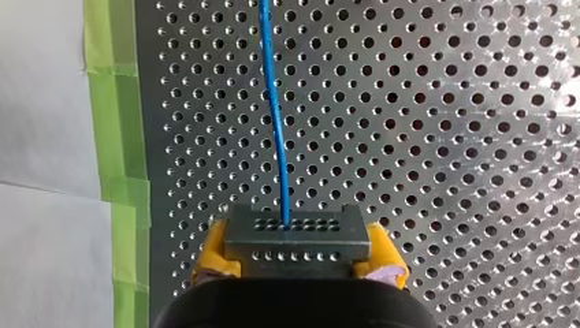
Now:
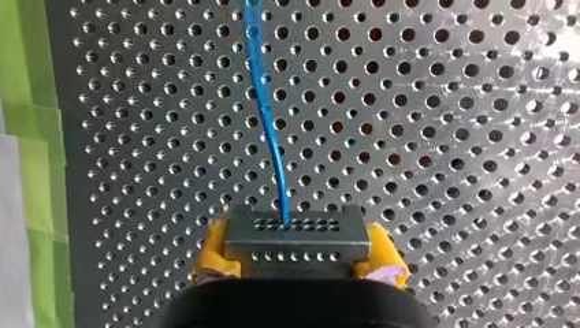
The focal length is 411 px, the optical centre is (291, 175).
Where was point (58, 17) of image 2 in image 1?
[152, 108]
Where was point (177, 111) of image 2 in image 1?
[248, 183]
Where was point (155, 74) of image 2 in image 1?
[231, 154]
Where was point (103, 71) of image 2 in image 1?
[187, 151]
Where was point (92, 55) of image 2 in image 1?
[179, 138]
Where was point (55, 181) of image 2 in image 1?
[141, 239]
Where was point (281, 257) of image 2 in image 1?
moved
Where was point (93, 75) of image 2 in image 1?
[179, 154]
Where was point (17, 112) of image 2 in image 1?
[111, 183]
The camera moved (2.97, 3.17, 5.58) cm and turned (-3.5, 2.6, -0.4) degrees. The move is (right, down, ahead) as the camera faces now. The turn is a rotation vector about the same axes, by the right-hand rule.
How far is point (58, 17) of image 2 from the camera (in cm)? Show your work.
In image 1: (152, 108)
Lens distortion: small
Without the rotation = (152, 108) rotated by (3.5, -2.6, 0.4) degrees = (130, 80)
Disparity in x = 130 - 58 = 72 px
Pixels from centre = 130 - 291 = -161 px
Depth = (focal length * move right - pixels from centre * move ahead) / disparity = (411 * 2.97 - (-161) * 5.58) / 72 = (1220.67 - (-898.38)) / 72 = 2119.05 / 72 = 29.4 cm
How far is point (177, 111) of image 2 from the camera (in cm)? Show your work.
In image 1: (248, 183)
Lens distortion: small
Without the rotation = (248, 183) rotated by (3.5, -2.6, 0.4) degrees = (229, 157)
Disparity in x = 229 - 177 = 52 px
Pixels from centre = 229 - 291 = -62 px
Depth = (focal length * move right - pixels from centre * move ahead) / disparity = (411 * 2.97 - (-62) * 5.58) / 52 = (1220.67 - (-345.96)) / 52 = 1566.63 / 52 = 30.1 cm
